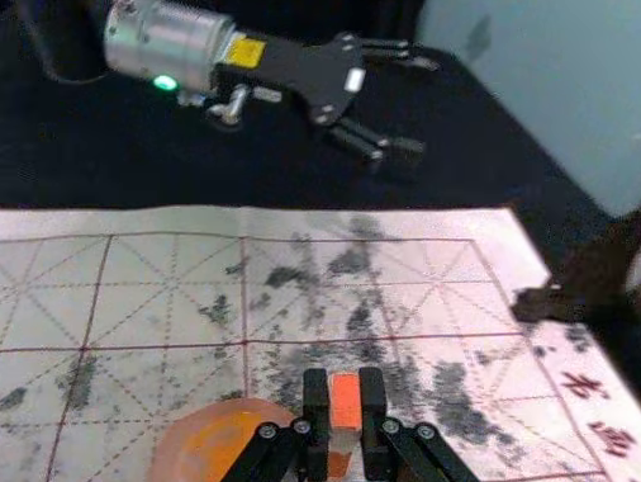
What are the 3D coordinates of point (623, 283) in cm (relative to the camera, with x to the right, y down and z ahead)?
(19.9, 2.8, 32.7)

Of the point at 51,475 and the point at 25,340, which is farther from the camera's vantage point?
the point at 25,340

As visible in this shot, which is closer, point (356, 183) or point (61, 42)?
point (61, 42)

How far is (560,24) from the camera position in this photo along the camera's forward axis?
0.55m

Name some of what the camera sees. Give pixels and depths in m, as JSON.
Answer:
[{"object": "yellow label", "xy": [246, 52], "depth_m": 0.334}]

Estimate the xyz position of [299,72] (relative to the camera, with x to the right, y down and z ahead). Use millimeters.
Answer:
(-14, -113, 330)

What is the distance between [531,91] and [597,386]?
0.40 m

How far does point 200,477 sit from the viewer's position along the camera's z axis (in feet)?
0.83

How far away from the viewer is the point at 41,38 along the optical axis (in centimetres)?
32.9

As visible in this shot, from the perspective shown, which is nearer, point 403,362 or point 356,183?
point 403,362

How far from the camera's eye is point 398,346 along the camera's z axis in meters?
0.34

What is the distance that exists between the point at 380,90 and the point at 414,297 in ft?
1.18

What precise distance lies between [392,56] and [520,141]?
290mm

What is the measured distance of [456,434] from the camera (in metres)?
0.29

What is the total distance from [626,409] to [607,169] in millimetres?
261

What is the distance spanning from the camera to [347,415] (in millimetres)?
146

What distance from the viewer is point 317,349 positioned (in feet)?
1.08

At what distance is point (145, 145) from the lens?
0.48 metres
